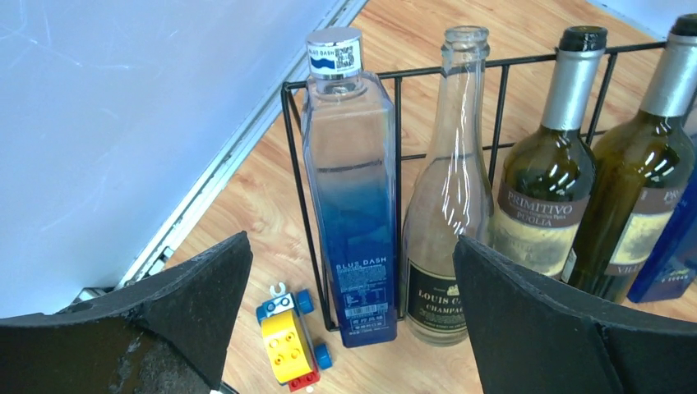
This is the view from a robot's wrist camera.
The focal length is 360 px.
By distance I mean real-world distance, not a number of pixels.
* **the spot at 354,132 to the spot at 401,18 dist:** 36.6 centimetres
* **measured distance the spot at 92,162 to the spot at 463,216:** 33.6 centimetres
* **depth of the spot at 401,18:** 50.9 centimetres
* **estimated depth of the spot at 644,35:** 51.0 centimetres
